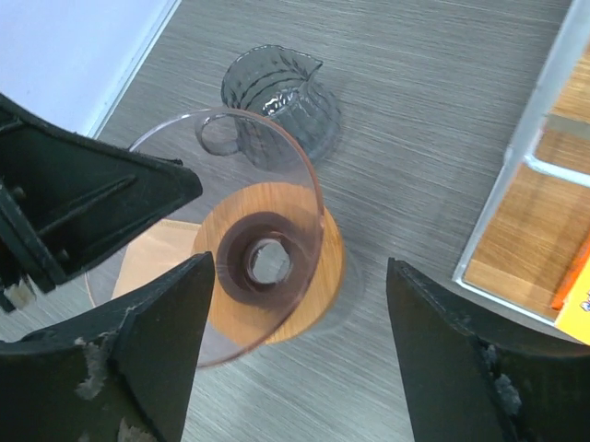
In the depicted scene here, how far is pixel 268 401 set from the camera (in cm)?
35.9

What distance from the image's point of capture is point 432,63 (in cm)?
40.3

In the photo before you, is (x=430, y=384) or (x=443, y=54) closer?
(x=430, y=384)

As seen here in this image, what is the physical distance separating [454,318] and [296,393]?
0.299 metres

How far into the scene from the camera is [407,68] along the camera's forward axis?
1.347 ft

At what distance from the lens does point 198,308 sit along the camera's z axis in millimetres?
132

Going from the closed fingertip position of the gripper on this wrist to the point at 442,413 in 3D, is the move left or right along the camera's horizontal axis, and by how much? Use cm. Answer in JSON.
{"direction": "right", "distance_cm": 3.2}

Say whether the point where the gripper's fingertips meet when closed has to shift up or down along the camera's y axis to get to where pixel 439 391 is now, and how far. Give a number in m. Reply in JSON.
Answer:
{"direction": "down", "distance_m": 0.022}

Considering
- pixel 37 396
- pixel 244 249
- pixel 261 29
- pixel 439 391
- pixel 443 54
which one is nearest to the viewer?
pixel 37 396

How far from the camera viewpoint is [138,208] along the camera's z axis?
0.191 metres

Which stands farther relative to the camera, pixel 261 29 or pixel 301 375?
pixel 261 29

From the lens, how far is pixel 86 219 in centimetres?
17.5

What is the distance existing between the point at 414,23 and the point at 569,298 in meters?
0.315

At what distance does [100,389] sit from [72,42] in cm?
56.6

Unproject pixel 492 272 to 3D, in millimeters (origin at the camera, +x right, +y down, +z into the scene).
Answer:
(162, 42, 320)

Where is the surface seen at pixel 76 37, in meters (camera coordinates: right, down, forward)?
(-0.279, -0.234, 0.511)

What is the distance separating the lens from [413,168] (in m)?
0.379

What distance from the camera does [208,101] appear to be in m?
0.481

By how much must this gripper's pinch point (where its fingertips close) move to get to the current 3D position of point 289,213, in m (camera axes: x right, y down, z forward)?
(-0.004, -0.022, 0.082)

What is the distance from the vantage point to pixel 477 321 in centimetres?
8.6

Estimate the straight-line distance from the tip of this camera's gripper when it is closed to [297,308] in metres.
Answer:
0.084

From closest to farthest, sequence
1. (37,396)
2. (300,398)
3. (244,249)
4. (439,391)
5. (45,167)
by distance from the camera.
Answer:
(37,396) < (439,391) < (45,167) < (244,249) < (300,398)

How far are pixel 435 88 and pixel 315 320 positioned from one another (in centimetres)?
28.4

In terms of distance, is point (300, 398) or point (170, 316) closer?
point (170, 316)

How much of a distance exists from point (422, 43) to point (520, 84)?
10.7cm

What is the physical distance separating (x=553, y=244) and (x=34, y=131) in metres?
0.349

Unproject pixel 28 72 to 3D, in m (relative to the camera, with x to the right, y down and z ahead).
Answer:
(-0.320, -0.179, 0.482)
